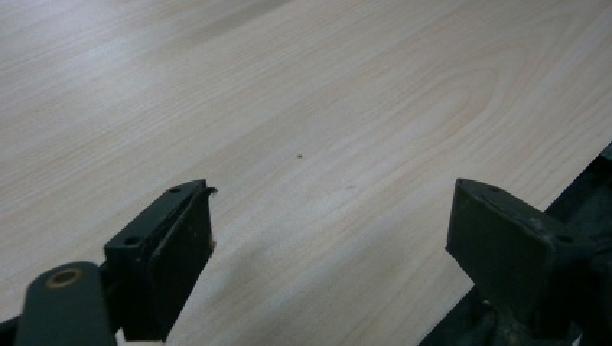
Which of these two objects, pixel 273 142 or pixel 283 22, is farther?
pixel 283 22

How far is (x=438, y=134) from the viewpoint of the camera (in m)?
0.153

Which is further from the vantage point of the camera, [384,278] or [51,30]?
[51,30]

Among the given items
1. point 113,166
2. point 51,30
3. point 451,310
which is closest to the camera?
point 451,310

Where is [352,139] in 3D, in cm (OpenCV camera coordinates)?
(2.2, -1.6, 15.1)

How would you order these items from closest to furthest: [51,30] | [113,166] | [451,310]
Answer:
[451,310] → [113,166] → [51,30]

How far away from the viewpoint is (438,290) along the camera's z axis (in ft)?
0.391

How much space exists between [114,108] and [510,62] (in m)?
0.216

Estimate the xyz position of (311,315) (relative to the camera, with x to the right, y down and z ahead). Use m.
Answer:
(0.002, 0.052, 0.114)

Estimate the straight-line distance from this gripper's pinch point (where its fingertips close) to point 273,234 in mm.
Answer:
32

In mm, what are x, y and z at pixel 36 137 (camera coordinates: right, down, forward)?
(-126, -17, 146)

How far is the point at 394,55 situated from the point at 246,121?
94 mm

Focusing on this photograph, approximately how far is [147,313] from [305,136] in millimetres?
104

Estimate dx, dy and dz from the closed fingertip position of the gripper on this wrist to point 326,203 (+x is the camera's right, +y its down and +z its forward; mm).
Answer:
(-1, 6, 21)

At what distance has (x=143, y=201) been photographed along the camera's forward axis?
13.3 centimetres

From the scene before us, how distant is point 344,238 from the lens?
128mm

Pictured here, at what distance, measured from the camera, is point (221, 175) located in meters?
0.139

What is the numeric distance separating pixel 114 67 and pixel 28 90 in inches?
1.67

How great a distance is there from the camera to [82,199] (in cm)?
13.2

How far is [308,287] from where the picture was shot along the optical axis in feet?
0.388

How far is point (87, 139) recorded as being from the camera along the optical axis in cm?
14.6

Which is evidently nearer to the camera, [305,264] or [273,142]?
[305,264]

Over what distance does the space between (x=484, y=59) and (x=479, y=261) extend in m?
0.143

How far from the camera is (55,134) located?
0.482ft

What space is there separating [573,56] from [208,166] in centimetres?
21.4

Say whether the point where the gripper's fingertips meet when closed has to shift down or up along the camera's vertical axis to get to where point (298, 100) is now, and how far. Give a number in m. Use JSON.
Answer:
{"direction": "up", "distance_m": 0.045}

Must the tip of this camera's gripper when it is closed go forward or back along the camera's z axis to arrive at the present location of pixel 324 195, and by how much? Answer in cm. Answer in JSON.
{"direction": "forward", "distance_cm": 2.3}
